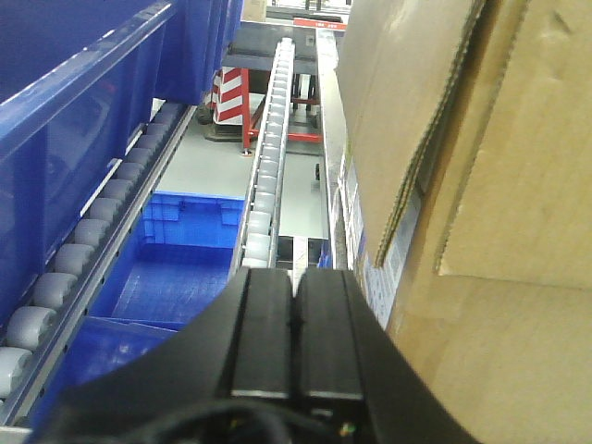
### i need the depth for the surface at (542, 239)
Measure in millimetres. No need to be exact. Leave out the unit.
171

### What's the spatial distance between the surface at (460, 252) and the surface at (475, 247), in millimetres? No need to be exact. Leave out the unit.
6

### Guess how far the surface at (499, 196) is from the lens. Measure in millimetres. No need to be exact. Leave out the unit.
163

